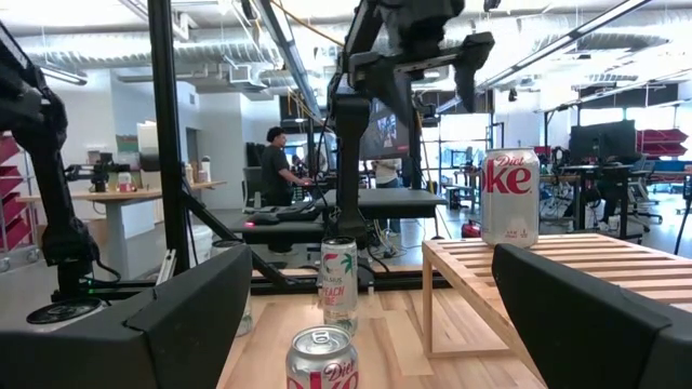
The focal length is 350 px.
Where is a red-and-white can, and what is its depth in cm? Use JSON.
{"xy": [510, 178], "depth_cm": 42.1}
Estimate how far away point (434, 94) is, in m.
4.690
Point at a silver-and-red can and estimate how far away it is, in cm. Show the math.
Position in the image: (322, 356)
Opposite edges: (287, 357), (357, 357)
Apparent size = 357 - 287 = 70 px
Real size: about 6.2 cm
Depth = focal length * real size / apparent size = 350 * 6.2 / 70 = 31.0 cm
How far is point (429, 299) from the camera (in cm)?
49.8
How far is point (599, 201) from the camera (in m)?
3.776
